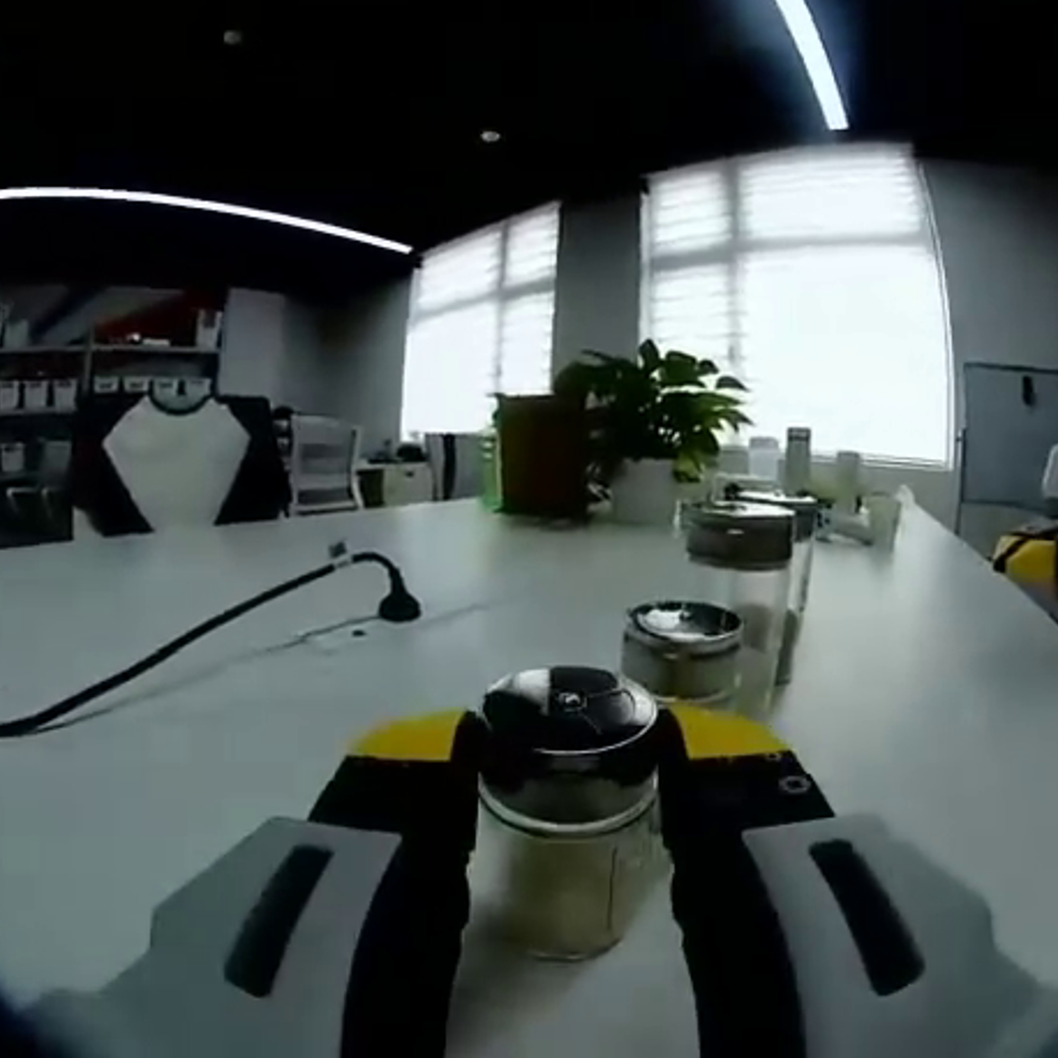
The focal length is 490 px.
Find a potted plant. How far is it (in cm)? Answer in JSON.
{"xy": [661, 410], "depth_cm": 92.5}
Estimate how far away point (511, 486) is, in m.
1.054
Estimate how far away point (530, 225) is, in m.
3.257
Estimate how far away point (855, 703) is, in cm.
25.0
